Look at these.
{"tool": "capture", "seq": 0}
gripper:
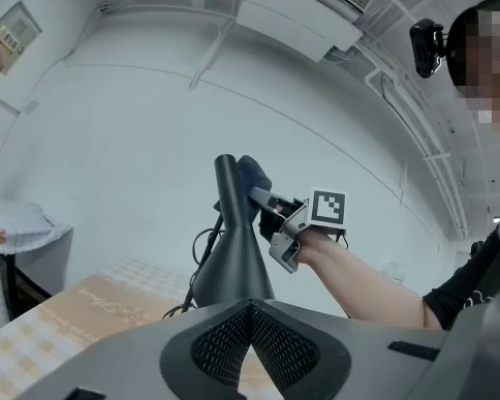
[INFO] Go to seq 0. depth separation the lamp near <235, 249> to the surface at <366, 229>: 114 centimeters
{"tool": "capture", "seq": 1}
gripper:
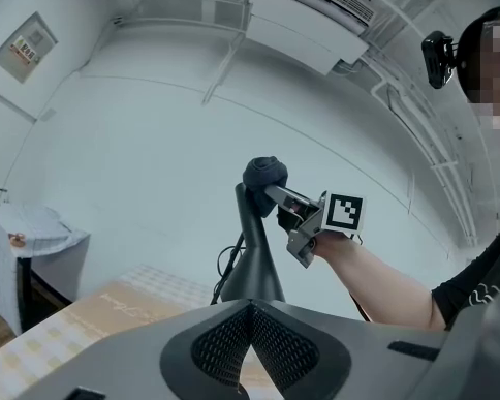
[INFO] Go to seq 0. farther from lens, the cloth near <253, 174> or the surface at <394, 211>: the surface at <394, 211>
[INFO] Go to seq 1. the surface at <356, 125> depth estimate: 153 centimeters
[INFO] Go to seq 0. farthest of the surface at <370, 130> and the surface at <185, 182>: the surface at <370, 130>
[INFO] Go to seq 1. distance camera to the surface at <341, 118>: 149 centimeters
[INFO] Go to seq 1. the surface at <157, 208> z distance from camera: 99 centimeters
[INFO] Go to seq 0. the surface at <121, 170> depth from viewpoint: 89 centimeters
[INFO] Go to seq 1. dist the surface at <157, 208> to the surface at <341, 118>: 194 centimeters
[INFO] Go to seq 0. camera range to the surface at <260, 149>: 115 centimeters
